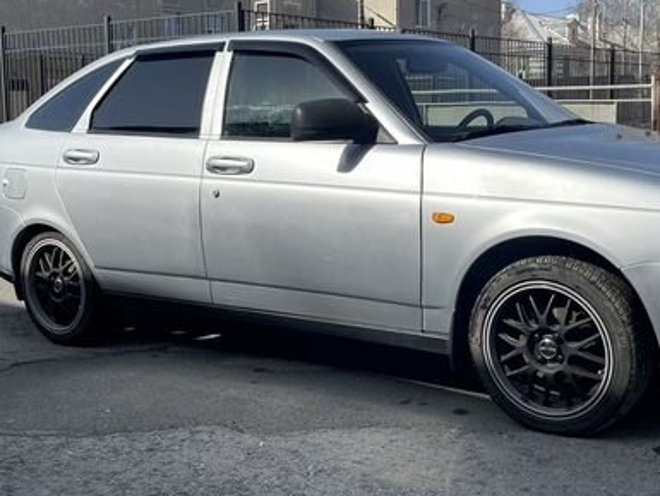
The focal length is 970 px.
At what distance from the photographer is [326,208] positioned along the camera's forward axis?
4345 mm

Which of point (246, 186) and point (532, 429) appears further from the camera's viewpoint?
point (246, 186)

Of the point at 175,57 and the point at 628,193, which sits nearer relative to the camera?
the point at 628,193

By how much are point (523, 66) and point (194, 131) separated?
57.4ft

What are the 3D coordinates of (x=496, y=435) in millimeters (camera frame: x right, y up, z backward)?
(680, -763, -3924)

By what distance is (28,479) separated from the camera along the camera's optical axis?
3711 mm

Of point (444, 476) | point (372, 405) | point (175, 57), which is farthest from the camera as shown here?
point (175, 57)

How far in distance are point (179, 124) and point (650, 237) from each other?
2553 millimetres

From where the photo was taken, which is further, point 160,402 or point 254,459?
point 160,402

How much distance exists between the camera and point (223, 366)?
5.16 metres

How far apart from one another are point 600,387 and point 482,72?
2.04 meters

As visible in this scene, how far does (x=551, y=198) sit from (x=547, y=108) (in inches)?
53.0

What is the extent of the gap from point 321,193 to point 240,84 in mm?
871

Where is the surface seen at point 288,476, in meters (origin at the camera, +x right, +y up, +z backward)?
(-0.15, -0.85, -3.63)

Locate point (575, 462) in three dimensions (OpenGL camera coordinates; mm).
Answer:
(923, -806, -3597)

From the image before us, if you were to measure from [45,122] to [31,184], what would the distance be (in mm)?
392

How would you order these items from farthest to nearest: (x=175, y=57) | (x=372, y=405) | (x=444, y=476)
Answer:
(x=175, y=57) > (x=372, y=405) > (x=444, y=476)

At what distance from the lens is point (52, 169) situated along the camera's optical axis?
217 inches

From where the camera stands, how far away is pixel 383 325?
4293mm

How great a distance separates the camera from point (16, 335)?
603 centimetres

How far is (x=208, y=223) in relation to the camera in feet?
15.8

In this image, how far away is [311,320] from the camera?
14.9 feet

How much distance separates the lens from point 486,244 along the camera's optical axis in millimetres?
3907
